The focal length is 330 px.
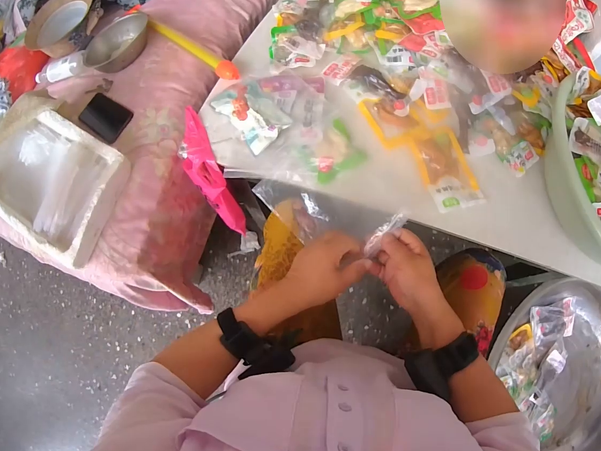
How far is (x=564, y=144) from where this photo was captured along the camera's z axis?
32.2cm

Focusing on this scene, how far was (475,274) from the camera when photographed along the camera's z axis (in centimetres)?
43.4

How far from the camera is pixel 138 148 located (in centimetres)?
55.0

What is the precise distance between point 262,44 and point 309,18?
0.10 meters

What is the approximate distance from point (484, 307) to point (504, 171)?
0.21 metres

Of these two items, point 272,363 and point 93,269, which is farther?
point 93,269

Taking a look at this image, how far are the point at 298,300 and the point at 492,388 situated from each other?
0.844ft

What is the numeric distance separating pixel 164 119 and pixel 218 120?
0.518 feet

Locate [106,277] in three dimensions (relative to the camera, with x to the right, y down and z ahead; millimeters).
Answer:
(-351, 84, 506)

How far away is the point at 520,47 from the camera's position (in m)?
0.47

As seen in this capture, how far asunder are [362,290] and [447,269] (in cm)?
42.4

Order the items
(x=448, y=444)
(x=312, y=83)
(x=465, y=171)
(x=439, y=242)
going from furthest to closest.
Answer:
(x=439, y=242), (x=312, y=83), (x=465, y=171), (x=448, y=444)

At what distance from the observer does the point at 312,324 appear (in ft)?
1.49

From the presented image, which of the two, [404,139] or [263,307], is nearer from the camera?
[263,307]

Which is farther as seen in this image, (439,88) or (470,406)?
(439,88)

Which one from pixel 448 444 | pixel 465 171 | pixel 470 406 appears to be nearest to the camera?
pixel 448 444

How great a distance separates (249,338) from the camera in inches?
13.67

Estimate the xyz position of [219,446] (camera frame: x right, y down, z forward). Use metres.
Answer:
(-0.071, 0.167, 0.207)

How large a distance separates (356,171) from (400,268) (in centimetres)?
15.9

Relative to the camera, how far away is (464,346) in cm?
32.0

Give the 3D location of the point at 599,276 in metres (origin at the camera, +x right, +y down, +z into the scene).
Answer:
(0.509, 0.083, 0.384)

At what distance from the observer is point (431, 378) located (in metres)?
0.31

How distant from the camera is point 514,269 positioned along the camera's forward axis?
58.5 centimetres
